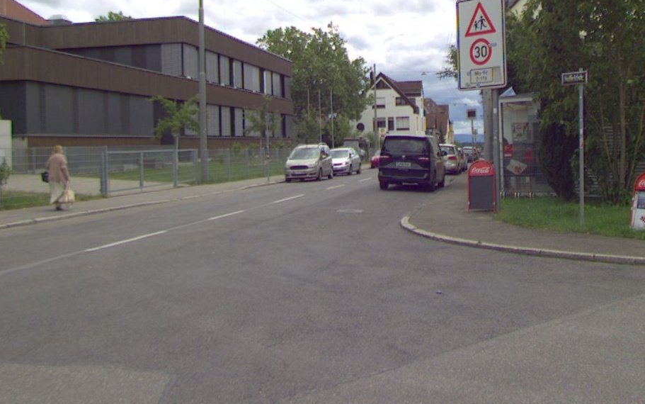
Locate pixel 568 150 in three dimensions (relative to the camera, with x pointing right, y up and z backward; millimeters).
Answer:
(5602, 1122, -15769)

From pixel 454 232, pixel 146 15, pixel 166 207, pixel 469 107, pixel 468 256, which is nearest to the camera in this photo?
pixel 468 256

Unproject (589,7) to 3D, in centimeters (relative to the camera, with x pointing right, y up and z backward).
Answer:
(519, 363, -1327)

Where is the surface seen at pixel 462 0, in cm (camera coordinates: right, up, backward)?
(316, 436, -1545)

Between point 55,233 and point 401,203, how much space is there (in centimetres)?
883

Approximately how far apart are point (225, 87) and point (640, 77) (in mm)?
43099

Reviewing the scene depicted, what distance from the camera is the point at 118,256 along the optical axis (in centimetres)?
975

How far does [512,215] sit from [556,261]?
3942 mm

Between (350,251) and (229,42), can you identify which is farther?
(229,42)

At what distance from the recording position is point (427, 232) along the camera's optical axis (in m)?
12.5

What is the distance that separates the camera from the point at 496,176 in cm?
1962

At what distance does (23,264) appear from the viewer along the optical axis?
910 centimetres

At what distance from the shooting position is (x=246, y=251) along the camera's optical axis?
1009cm

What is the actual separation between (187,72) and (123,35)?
5066mm

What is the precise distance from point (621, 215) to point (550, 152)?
3.82 metres

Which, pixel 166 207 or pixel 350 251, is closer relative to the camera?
pixel 350 251

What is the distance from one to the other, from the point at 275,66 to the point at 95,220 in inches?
2163

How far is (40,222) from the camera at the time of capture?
14975 mm

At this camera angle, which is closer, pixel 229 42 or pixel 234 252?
pixel 234 252

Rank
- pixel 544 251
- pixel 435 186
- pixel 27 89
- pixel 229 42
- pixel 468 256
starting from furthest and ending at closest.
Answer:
1. pixel 229 42
2. pixel 27 89
3. pixel 435 186
4. pixel 544 251
5. pixel 468 256

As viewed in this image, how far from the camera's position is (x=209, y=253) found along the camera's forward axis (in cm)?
984

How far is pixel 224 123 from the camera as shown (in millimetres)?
55419

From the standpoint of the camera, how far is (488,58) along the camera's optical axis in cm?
1511
